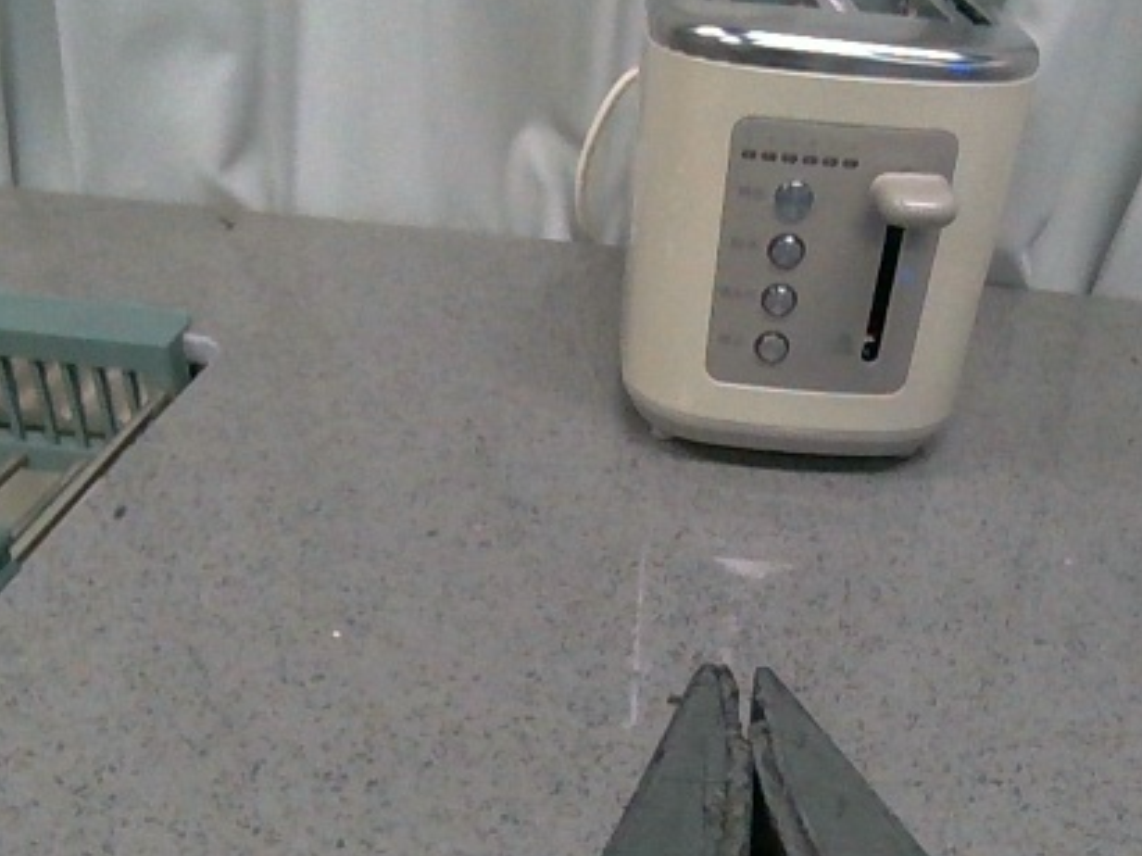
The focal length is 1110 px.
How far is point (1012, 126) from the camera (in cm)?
41.3
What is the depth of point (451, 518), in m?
0.451
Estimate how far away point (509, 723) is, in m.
0.354
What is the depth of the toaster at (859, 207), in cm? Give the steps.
Physical size ≈ 14.3 cm
Opposite edges: (634, 185), (996, 221)
Apparent size = sqrt((996 - 634)^2 + (221 - 185)^2) = 364 px
Depth = focal length * physical size / apparent size = 1110 * 14.3 / 364 = 43.6 cm
